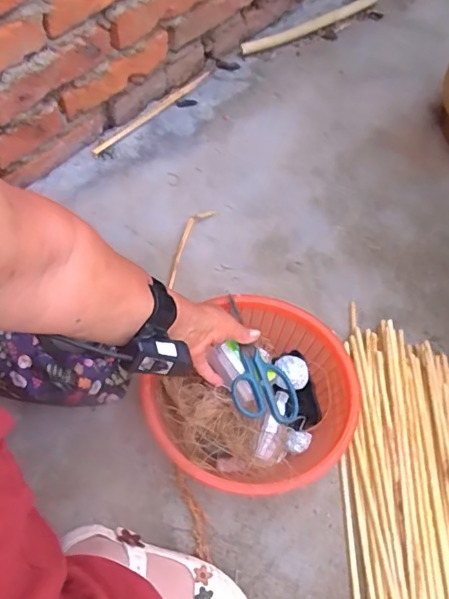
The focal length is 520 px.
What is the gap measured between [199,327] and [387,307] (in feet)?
1.329

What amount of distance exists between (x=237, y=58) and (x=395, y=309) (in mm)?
643

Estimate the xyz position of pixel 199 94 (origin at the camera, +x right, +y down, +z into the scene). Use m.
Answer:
(-0.055, -0.389, 1.108)

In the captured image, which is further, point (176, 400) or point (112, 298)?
point (176, 400)

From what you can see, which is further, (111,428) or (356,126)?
(356,126)

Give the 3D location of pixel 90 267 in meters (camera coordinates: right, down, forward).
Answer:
(-0.107, -0.022, 0.412)

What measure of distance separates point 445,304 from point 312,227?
0.826 feet

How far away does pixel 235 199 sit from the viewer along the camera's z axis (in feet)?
3.154

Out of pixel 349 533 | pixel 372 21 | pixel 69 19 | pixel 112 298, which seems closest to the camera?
pixel 112 298

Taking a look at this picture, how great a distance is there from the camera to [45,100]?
87.1 centimetres

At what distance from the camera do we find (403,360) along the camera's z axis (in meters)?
0.780

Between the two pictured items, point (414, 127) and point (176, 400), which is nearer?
point (176, 400)

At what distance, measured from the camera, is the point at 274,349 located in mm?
759

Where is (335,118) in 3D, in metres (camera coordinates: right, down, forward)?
(0.208, -0.332, 1.092)

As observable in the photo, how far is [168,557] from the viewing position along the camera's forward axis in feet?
1.879

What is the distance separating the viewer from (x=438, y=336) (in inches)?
33.02

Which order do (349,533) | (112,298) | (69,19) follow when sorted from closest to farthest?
(112,298), (349,533), (69,19)

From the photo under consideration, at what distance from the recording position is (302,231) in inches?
36.40

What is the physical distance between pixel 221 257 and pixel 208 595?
1.746 feet

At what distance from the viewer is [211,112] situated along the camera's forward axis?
1.091 m

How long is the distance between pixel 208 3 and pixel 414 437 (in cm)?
85.2

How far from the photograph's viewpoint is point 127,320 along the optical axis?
1.535ft

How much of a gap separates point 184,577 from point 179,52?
36.70 inches
